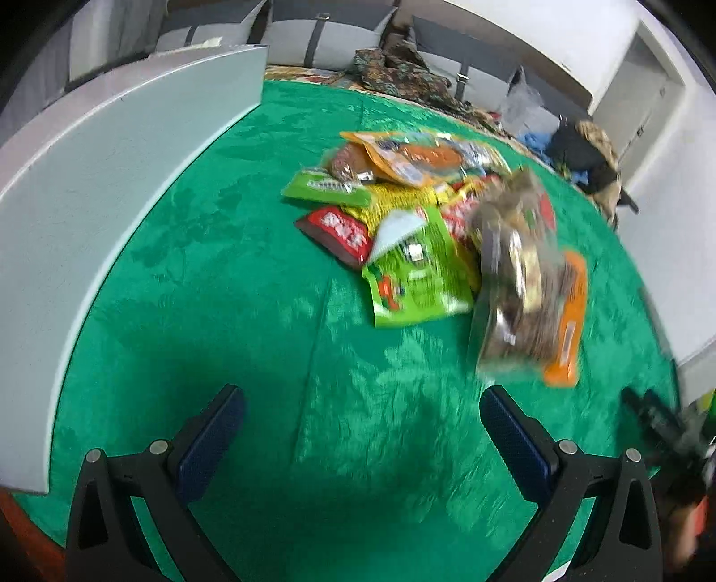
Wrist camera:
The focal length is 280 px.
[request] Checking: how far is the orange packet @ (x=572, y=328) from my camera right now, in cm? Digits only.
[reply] 17.8
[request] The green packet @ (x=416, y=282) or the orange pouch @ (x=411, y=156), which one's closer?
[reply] green packet
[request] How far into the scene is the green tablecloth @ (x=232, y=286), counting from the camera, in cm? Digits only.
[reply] 14.9
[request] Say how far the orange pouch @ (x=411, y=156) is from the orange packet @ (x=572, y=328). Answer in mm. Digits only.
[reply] 223
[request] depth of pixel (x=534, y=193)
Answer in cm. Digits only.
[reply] 17.8
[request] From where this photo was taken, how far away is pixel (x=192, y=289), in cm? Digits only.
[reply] 14.0
